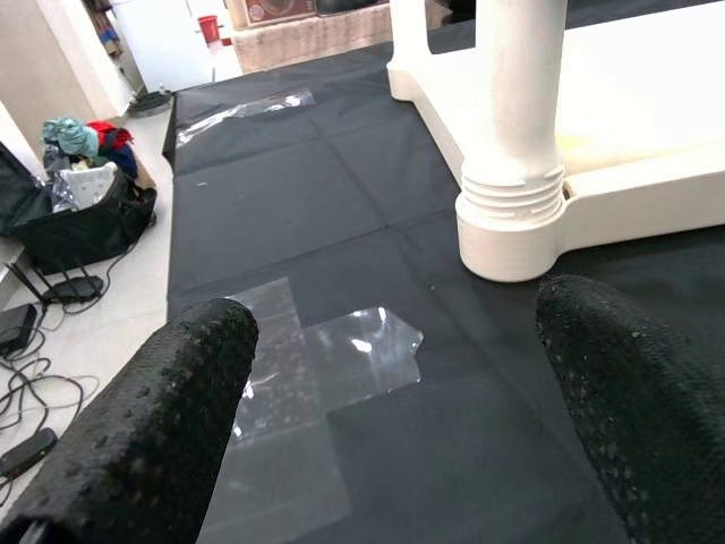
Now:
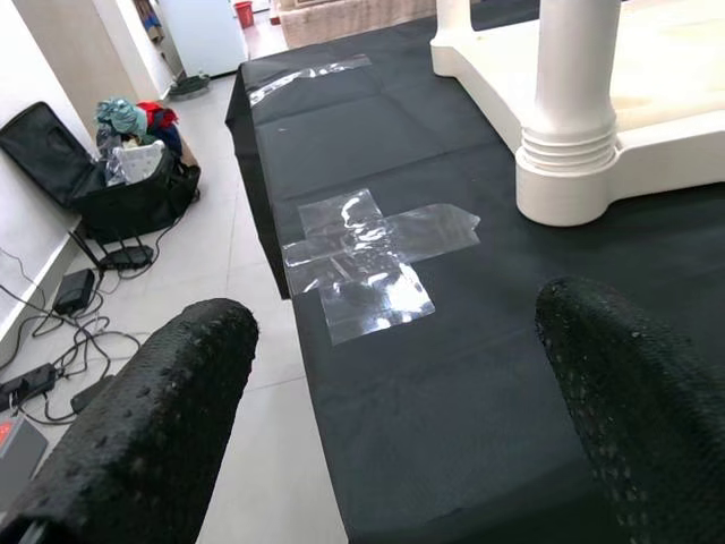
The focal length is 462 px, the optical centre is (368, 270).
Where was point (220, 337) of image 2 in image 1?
on the gripper
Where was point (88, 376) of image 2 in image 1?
[22, 430]
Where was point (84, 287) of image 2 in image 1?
[23, 325]
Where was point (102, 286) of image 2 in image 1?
[44, 322]
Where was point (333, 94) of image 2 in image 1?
[266, 138]
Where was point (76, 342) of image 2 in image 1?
[11, 389]
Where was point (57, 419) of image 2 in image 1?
out of view
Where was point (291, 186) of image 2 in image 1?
[195, 270]
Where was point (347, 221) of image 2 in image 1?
hidden
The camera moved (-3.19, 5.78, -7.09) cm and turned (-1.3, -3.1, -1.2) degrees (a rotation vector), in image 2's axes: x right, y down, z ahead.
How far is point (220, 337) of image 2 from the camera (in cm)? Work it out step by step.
In image 1: it moves with the camera, so can't triangulate
Depth by eye: about 8.3 cm
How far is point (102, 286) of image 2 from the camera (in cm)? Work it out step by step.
In image 1: (44, 322)
Lens distortion: small
With the camera's turn undone = (44, 322) rotated by (1.3, 3.1, 1.2) degrees = (80, 303)
Shift in x = 80 - 102 = -22 px
Pixels from centre = 80 - 368 = -288 px
Depth = (focal length * move right - pixels from centre * move ahead) / shift = (462 * (-3.19) - (-288) * (-7.09)) / (-22) = (-1473.78 - 2041.92) / (-22) = -3515.7 / (-22) = 159.8 cm
